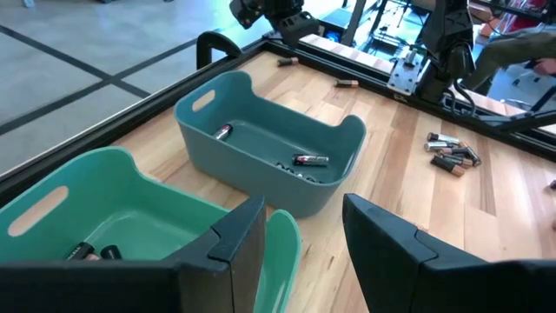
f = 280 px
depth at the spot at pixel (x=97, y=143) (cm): 34.4
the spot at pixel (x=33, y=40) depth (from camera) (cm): 208.6
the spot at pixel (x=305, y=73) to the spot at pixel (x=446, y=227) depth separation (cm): 23.5
